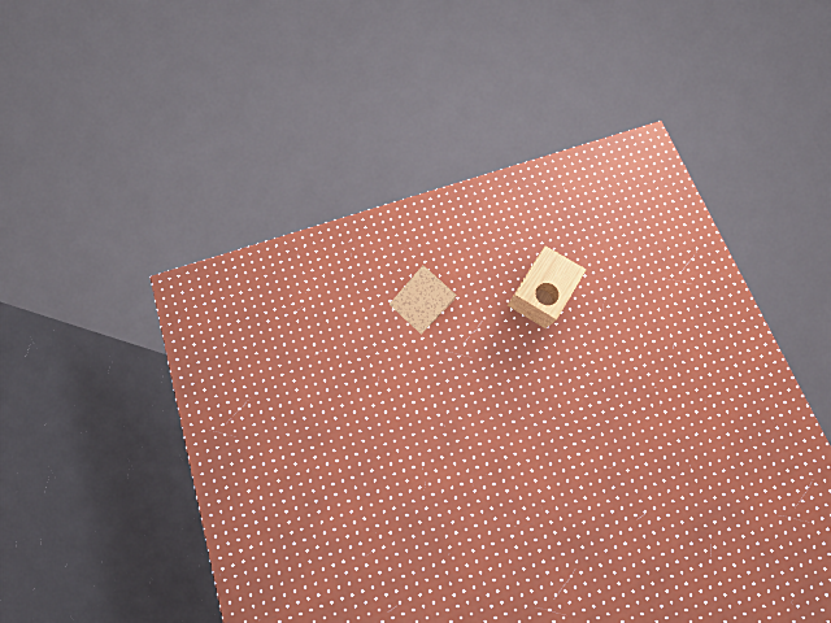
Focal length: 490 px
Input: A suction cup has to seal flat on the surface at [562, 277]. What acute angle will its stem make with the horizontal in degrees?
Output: 90
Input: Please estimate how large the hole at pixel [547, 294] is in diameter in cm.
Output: 2.9
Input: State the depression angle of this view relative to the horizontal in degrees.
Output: 76
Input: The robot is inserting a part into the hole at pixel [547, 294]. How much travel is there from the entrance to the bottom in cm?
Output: 3.0
